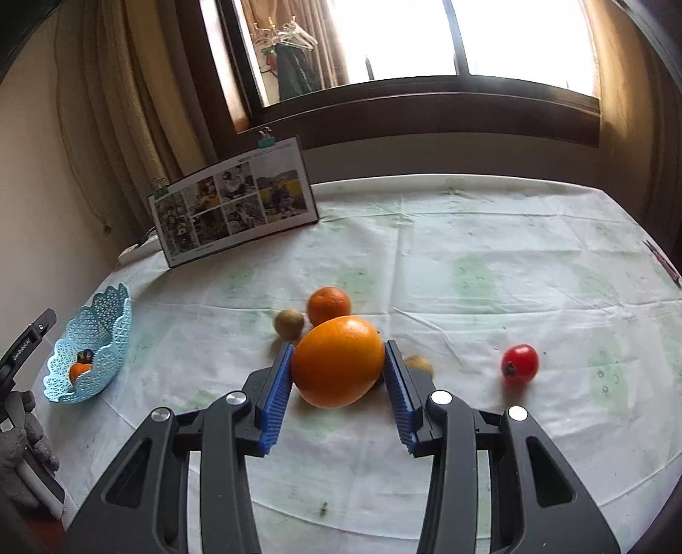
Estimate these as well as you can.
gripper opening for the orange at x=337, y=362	4.1 centimetres
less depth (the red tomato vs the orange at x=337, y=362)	the orange
